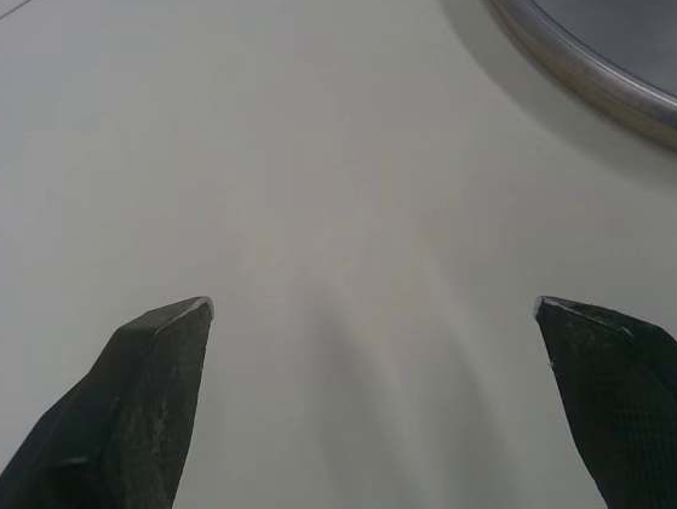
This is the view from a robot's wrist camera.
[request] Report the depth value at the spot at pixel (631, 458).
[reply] ~7.0 centimetres
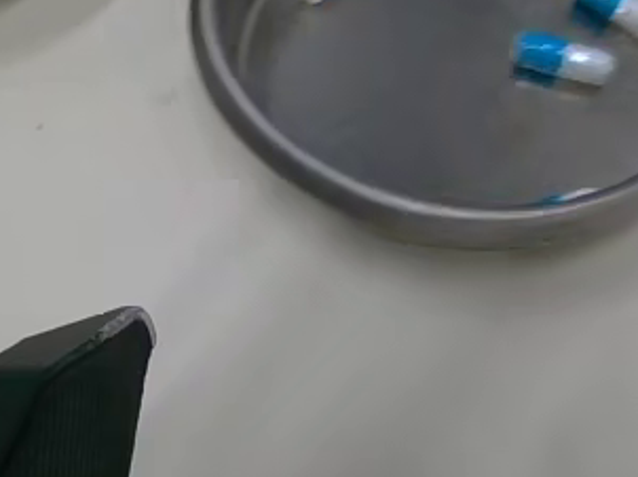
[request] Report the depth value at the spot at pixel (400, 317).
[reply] ~17.0 centimetres
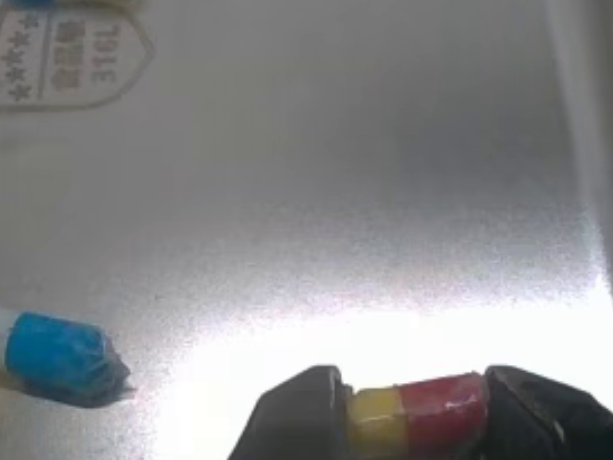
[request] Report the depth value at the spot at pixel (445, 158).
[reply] ~11.9 centimetres
